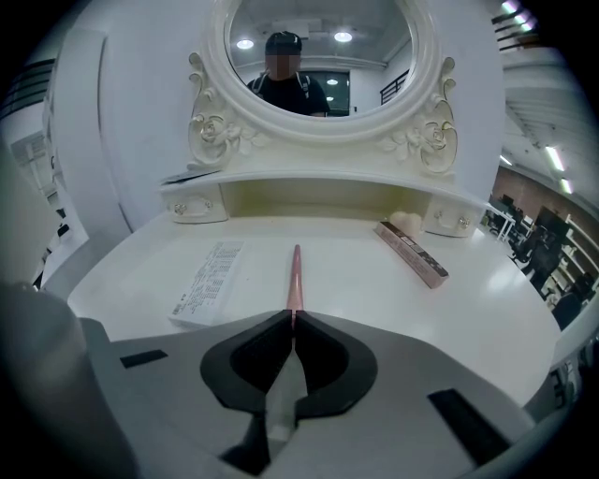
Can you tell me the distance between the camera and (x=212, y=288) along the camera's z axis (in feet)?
0.406

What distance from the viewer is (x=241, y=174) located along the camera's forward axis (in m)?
0.204

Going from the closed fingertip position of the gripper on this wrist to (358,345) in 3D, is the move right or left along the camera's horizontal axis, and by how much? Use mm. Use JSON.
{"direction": "right", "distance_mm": 36}

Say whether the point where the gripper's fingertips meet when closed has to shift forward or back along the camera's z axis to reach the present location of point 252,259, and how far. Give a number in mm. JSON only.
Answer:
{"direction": "forward", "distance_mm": 67}

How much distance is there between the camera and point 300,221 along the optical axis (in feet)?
0.846

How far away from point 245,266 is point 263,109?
0.300 metres

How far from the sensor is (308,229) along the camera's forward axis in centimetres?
23.3

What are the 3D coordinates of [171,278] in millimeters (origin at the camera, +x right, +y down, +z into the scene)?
(-161, 49, 143)

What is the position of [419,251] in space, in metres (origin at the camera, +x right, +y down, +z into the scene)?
(0.157, 0.014, 0.148)

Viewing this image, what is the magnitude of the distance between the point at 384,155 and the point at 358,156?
5.8cm

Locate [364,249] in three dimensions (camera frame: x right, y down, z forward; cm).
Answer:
(9.4, 1.3, 18.7)

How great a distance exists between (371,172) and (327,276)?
0.171 metres

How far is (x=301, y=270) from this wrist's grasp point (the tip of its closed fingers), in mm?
55

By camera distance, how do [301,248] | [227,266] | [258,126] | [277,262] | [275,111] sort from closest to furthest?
[227,266] < [277,262] < [301,248] < [275,111] < [258,126]

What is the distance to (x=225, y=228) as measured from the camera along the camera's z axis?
24.3cm

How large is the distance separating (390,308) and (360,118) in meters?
0.322

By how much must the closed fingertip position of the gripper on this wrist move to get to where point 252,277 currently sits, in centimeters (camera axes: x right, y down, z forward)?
(-4.3, -1.2, 4.3)

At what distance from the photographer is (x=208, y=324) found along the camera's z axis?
0.095 meters

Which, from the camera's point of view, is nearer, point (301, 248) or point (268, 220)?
point (301, 248)

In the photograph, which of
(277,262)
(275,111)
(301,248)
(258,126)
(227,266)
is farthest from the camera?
(258,126)

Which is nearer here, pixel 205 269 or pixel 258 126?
pixel 205 269

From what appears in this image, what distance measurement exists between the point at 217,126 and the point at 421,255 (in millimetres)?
440

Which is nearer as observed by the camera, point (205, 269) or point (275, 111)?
point (205, 269)

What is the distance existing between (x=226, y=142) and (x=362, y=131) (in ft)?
0.980

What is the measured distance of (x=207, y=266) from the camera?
154mm

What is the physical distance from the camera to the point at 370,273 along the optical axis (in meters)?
0.150

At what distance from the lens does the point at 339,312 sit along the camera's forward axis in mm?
114
